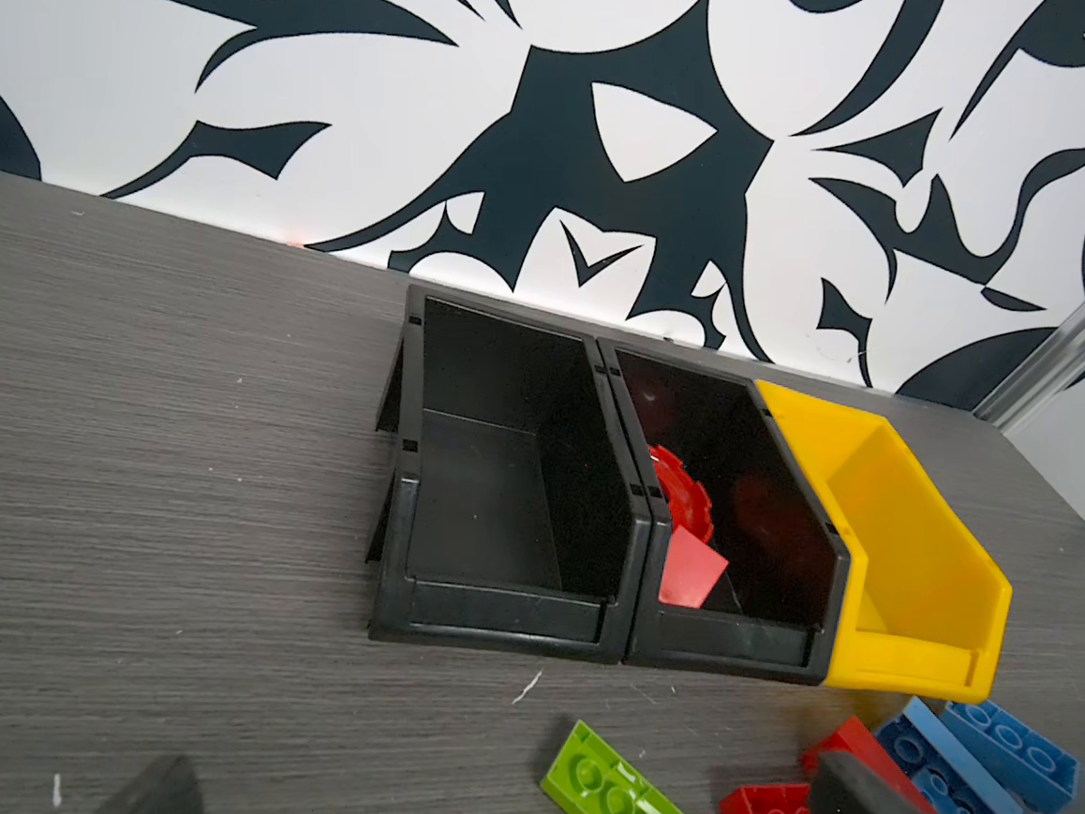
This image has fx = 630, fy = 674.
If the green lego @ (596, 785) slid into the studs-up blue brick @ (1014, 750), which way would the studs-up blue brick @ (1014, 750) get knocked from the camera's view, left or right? Right.
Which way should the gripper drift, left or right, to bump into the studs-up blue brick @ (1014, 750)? Right.
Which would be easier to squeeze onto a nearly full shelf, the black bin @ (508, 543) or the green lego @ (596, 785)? The green lego.
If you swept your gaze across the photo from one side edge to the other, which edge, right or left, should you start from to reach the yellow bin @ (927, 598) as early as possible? Right.
